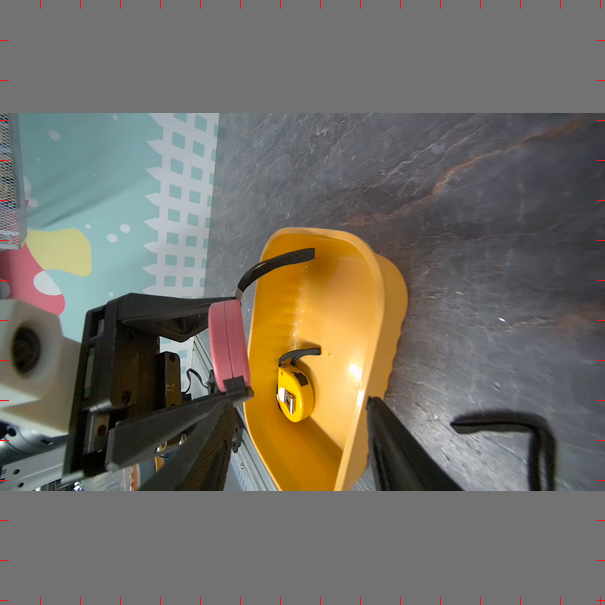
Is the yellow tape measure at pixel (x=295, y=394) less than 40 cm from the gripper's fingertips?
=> Yes.
